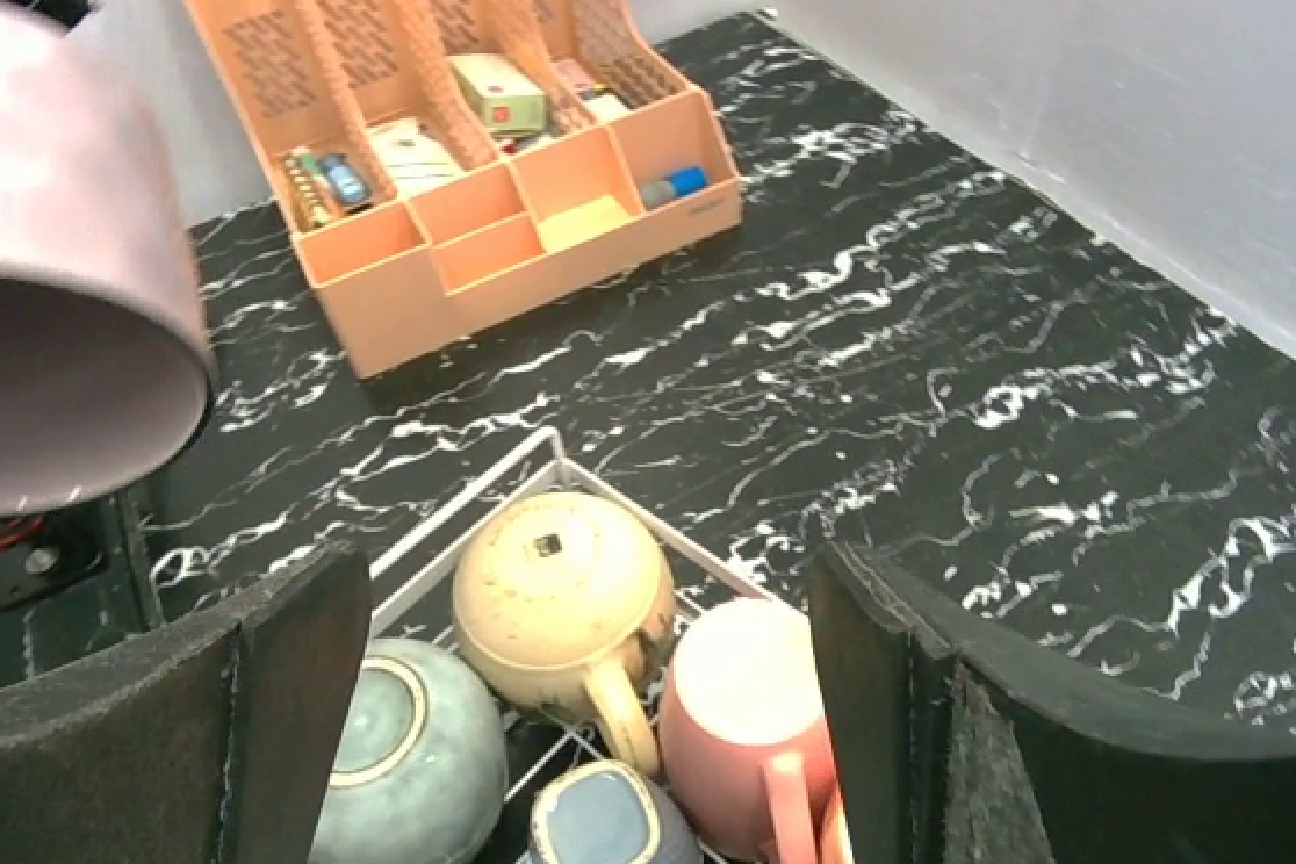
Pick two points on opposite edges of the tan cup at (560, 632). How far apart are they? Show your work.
True size ≈ 9.6 cm
Endpoints: (552, 715), (575, 493)
Size in pixels = √((575 − 552)² + (715 − 493)²) = 223 px
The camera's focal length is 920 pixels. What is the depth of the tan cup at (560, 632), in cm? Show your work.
Distance from the camera = focal length × true size / size in pixels = 920 × 9.6 / 223 = 39.6 cm
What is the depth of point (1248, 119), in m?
0.57
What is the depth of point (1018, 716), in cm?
7.9
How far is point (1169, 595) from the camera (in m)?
0.49
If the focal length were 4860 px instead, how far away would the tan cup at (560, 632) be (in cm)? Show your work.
Distance from the camera = focal length × true size / size in pixels = 4860 × 9.6 / 223 = 209.2 cm
